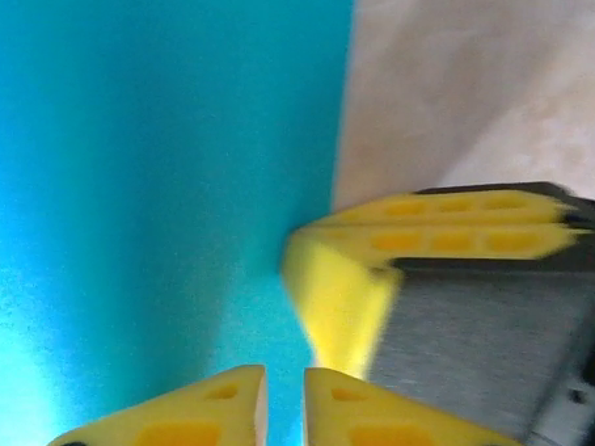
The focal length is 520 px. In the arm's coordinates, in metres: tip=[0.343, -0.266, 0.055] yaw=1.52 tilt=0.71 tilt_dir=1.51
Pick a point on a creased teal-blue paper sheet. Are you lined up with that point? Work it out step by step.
Creased teal-blue paper sheet: at (122, 55)
Where the gripper would land, going straight down: (185, 301)
Offset right in the picture ≈ -0.008 m
Offset up in the picture ≈ 0.056 m
Picture right, in the arm's axes = (cos(yaw), sin(yaw)) = (cos(1.52), sin(1.52)) = (0.051, 0.999)
Picture up, in the arm's axes = (-sin(yaw), cos(yaw)) = (-0.999, 0.051)
Move = offset right × picture right + offset up × picture up = -0.008 × (0.051, 0.999) + 0.056 × (-0.999, 0.051) = (-0.056, -0.005) m
New position = tip + move = (0.343, -0.266) + (-0.056, -0.005) = (0.287, -0.271) m
Length of the move = √((-0.056)² + (-0.005)²) = 0.056 m
Lined up (within 0.02 m)? 0.056 ≥ 0.02, so no
